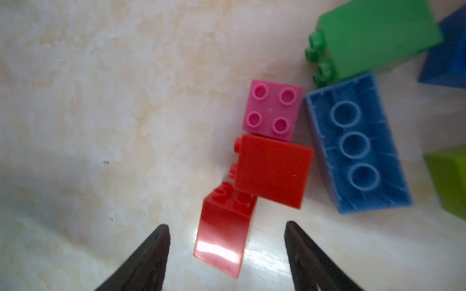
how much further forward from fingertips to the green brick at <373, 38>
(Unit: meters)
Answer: Estimated 0.023 m.
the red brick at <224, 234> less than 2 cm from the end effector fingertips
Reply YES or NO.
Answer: YES
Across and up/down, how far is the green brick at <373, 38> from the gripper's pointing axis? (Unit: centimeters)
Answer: Move the gripper 6.6 cm to the right and 9.3 cm up.
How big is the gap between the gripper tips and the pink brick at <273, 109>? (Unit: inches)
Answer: It measures 2.9 in.
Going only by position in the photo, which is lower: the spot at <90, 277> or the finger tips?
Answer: In the photo, the spot at <90, 277> appears lower than the finger tips.
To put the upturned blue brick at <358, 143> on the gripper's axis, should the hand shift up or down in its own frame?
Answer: Move up.
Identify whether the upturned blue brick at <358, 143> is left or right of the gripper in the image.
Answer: Right for the upturned blue brick at <358, 143>.
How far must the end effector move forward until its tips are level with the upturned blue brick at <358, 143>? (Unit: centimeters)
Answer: Around 1.5 cm forward.
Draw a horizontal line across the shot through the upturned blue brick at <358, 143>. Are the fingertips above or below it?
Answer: The fingertips appear below the upturned blue brick at <358, 143> in the shot.
